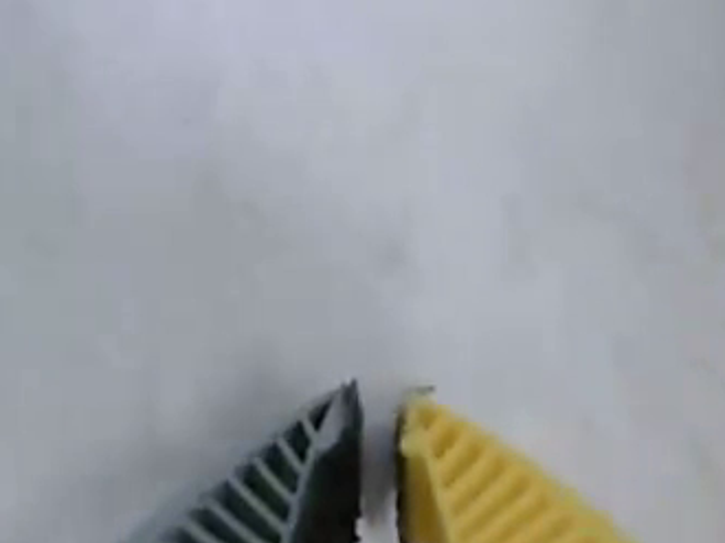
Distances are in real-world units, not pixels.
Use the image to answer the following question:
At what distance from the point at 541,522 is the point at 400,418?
33mm

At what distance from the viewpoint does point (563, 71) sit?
0.137m

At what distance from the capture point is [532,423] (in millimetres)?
138

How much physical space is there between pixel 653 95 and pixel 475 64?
0.083 ft

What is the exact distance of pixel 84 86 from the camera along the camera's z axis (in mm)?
142

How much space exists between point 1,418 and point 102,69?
51 mm

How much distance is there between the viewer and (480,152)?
13.8 centimetres

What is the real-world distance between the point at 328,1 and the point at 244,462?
65mm

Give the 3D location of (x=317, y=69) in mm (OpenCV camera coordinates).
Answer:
(-6, -28, 139)

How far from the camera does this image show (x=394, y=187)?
13.9cm

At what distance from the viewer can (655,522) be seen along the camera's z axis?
13.7 cm

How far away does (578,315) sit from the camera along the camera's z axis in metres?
0.137

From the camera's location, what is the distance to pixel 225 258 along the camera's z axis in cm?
14.1

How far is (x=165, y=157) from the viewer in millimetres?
141

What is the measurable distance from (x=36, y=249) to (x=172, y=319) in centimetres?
2.1

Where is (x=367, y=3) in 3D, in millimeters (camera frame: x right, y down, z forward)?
(1, -37, 138)

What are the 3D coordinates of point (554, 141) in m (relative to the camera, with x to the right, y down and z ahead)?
(0.027, -0.018, 0.137)

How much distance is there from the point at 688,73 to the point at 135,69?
7.7 centimetres
